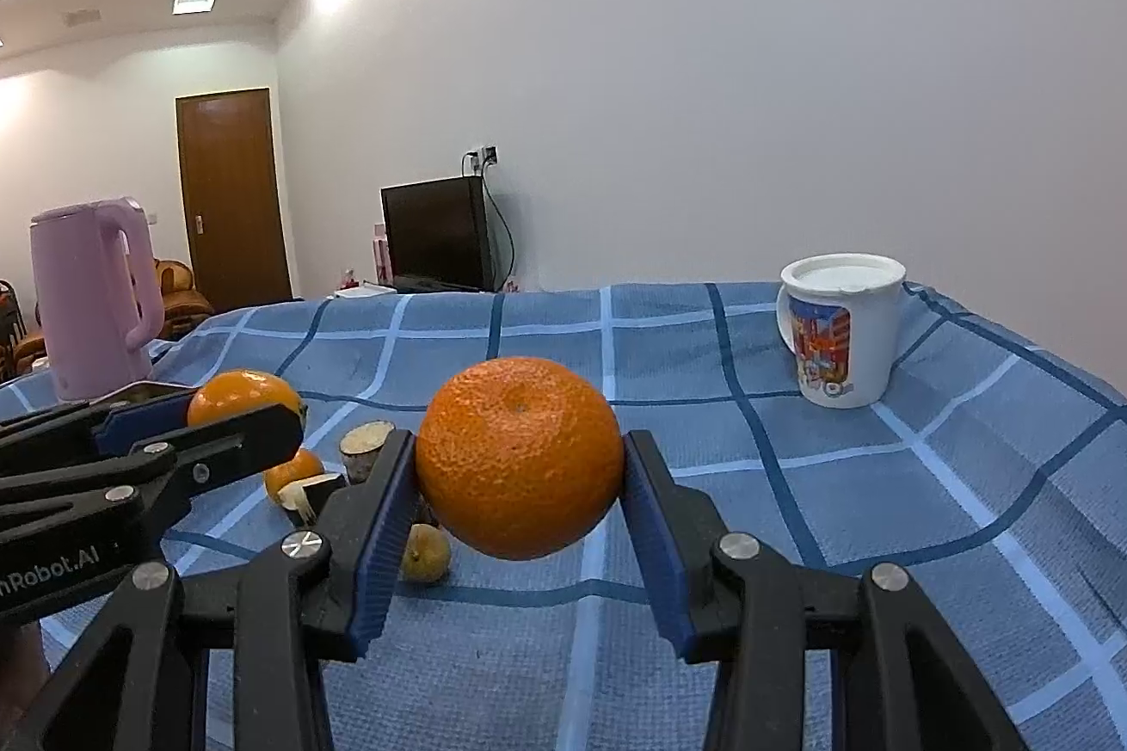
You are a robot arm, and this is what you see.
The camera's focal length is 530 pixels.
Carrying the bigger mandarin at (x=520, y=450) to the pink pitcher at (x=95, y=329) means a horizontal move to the left in the frame.
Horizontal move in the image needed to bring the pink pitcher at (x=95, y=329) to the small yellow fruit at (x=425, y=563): right.
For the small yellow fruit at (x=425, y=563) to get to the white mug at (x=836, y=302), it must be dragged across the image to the right.
